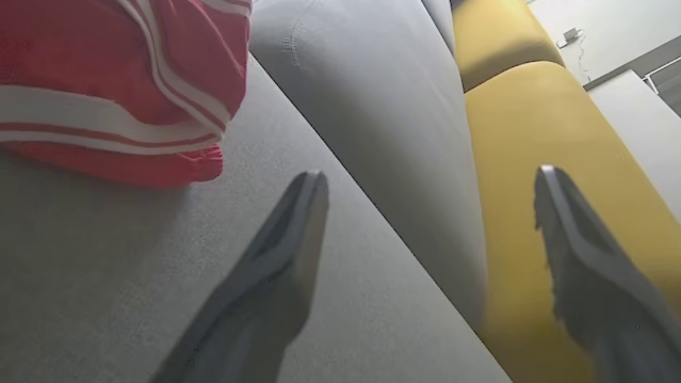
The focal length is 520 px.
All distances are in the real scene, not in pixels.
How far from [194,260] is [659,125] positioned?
5.084ft

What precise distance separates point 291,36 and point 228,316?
62.6cm

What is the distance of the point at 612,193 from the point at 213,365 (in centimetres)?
100.1

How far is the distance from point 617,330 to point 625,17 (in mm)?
2356

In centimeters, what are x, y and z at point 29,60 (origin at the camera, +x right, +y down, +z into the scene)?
(-12.2, -5.2, 21.8)

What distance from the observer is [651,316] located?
0.218ft

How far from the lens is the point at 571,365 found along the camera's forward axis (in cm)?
77.9

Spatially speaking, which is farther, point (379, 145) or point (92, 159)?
point (379, 145)

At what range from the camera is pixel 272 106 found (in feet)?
1.45

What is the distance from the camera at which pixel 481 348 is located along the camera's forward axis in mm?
598

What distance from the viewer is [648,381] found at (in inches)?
2.43

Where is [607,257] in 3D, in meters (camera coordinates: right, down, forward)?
(0.040, 0.010, 0.076)

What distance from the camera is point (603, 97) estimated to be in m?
1.73

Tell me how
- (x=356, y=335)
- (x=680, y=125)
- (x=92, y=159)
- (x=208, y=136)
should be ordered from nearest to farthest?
(x=92, y=159) → (x=208, y=136) → (x=356, y=335) → (x=680, y=125)

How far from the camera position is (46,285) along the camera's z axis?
0.23 metres

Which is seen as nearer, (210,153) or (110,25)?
(110,25)

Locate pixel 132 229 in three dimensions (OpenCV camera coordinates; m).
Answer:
(-0.097, 0.017, 0.271)

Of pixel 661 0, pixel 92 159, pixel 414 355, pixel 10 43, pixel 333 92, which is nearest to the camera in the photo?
pixel 10 43

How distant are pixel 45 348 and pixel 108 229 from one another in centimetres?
5.7

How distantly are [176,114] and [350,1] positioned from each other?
635 millimetres

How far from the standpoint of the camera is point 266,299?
0.263ft

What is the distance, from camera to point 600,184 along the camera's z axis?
95.5 centimetres
